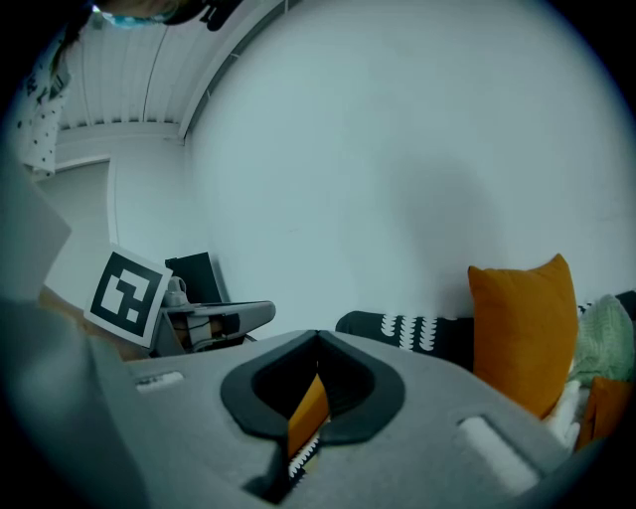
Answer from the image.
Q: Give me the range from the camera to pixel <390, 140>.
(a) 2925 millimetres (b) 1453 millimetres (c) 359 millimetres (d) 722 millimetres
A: c
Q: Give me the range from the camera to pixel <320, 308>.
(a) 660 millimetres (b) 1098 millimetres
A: a
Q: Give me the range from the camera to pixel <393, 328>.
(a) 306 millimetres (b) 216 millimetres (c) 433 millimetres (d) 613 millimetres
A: c
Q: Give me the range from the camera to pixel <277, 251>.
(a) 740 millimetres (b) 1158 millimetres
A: a
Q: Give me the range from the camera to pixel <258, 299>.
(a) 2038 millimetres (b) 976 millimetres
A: b
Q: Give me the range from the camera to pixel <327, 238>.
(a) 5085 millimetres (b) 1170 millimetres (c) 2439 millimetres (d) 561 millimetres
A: d
